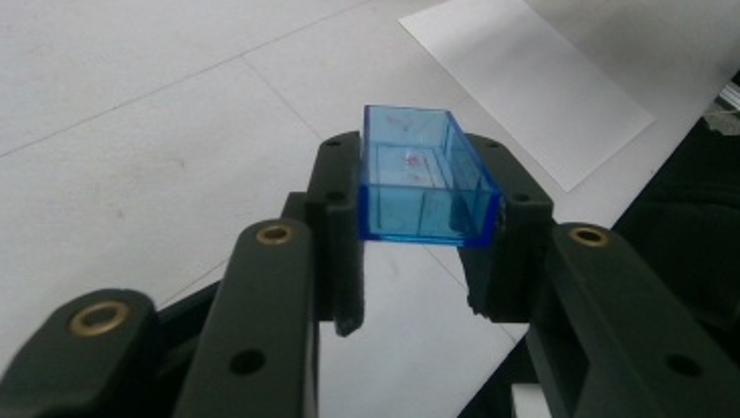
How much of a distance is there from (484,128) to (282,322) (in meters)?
0.211

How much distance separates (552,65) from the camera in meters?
0.287

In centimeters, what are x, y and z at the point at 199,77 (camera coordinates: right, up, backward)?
(-8.5, 6.6, -22.0)

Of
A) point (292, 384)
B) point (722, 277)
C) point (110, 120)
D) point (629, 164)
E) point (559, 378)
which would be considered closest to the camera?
point (292, 384)

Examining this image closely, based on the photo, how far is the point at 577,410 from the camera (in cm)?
6.7

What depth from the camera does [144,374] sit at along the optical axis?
6.0 centimetres

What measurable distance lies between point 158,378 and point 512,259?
2.63 inches

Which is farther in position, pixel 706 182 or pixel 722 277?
pixel 706 182

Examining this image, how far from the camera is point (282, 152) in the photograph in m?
0.210

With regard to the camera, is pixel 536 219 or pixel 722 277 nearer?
pixel 536 219

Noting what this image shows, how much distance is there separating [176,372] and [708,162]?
1.173ft

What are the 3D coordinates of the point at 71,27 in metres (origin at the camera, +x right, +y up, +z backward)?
(-0.148, 0.090, -0.218)

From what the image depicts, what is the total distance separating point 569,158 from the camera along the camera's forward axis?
0.250 metres

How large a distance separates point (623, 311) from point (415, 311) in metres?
0.128

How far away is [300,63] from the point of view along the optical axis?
239 millimetres

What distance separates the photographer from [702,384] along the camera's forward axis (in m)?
0.050

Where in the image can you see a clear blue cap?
[425,176]

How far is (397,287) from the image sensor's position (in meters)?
0.189
